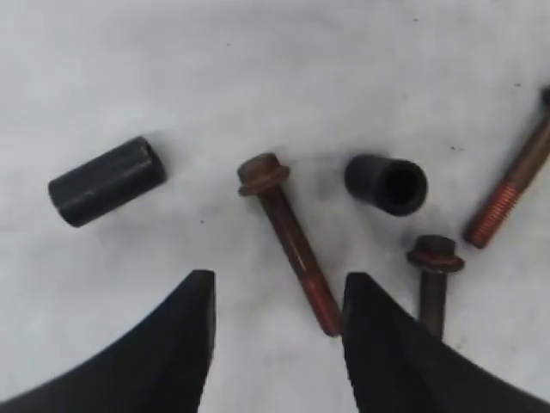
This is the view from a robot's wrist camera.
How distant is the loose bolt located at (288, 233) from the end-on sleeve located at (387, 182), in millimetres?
I get 41 mm.
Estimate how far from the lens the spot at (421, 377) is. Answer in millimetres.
Estimated at 69 mm.
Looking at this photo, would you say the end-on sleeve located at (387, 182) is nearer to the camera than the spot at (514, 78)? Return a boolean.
true
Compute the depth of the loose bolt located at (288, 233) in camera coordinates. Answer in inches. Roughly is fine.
That's 6 in.
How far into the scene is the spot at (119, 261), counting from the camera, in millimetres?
160 mm, roughly.
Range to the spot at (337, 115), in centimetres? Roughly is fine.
17 cm.
